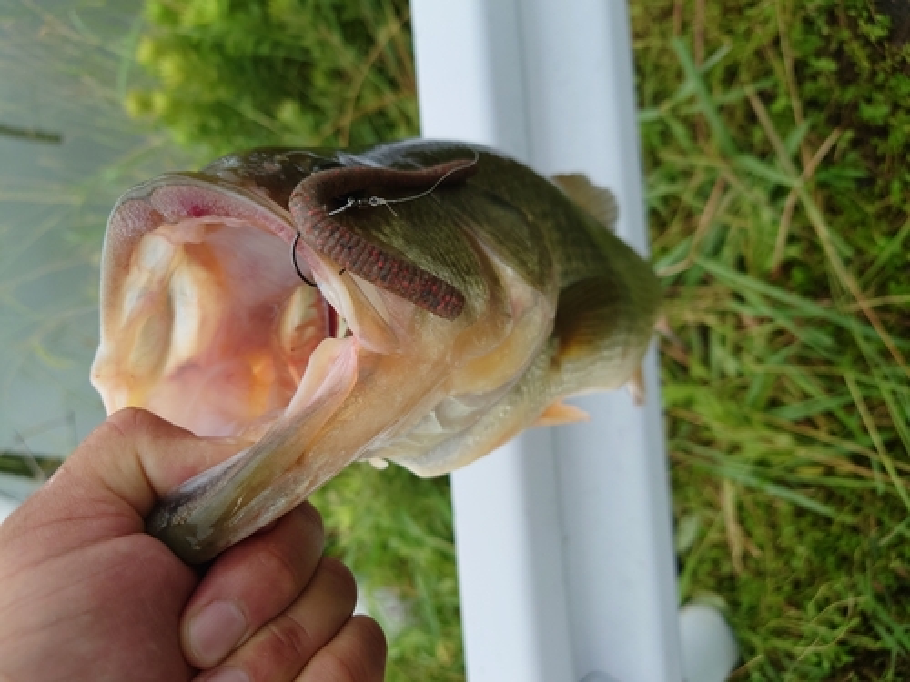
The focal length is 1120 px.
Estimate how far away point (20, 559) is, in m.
0.26
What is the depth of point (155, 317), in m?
0.31
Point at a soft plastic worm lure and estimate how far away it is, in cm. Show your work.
Position in the image: (368, 251)
Endpoints: (301, 182), (463, 295)
Size in pixels = sqrt((463 - 301)^2 + (295 - 182)^2) = 198 px
Physical size ≈ 4.5 cm
Distance = focal length * physical size / size in pixels = 1120 * 4.5 / 198 = 25.5 cm
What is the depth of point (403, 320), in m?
0.28
